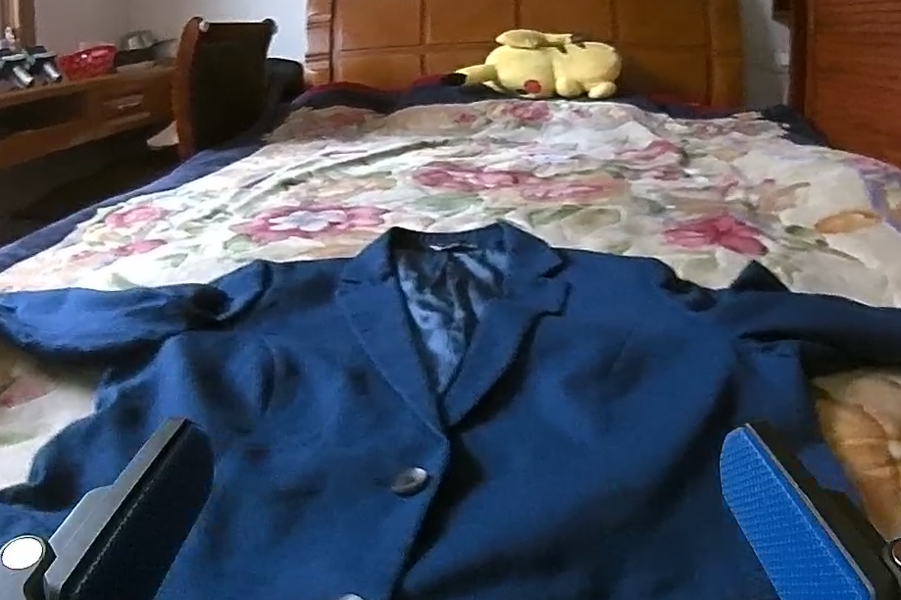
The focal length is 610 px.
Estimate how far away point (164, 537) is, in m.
0.08
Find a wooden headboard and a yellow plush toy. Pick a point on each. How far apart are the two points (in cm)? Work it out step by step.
Wooden headboard: pixel (391, 24), depth ~ 186.7 cm
Yellow plush toy: pixel (532, 63), depth ~ 162.9 cm
Difference in the image plane ~ 47.9 cm
Depth difference = 186.7 - 162.9 = 23.8 cm
Straight-line distance = sqrt(difference in the image plane**2 + depth difference**2) = sqrt(47.9**2 + 23.8**2) = 53.5 cm
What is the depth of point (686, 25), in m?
1.74
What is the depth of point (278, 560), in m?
0.23
